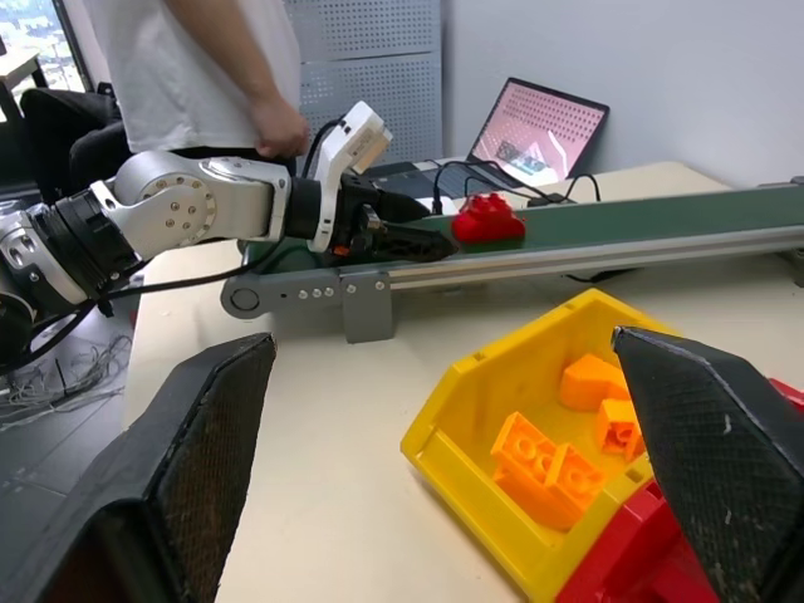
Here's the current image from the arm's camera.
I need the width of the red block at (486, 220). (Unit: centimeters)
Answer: 5.5 centimetres
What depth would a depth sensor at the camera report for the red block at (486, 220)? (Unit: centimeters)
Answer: 43.4 centimetres
